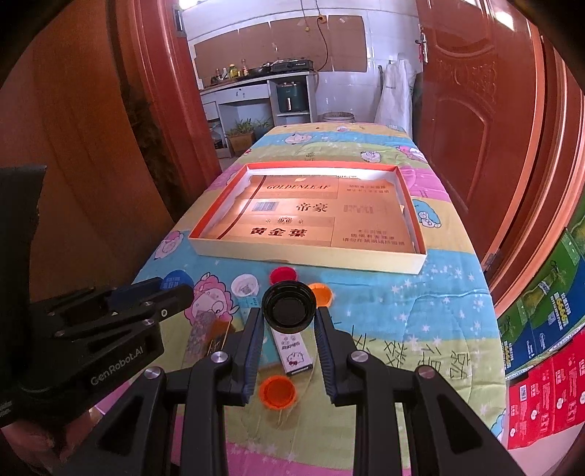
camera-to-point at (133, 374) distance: 3 in
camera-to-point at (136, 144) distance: 11 in
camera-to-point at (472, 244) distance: 24 in
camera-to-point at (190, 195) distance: 17 in
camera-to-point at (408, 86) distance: 42 in
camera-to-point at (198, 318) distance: 8 in
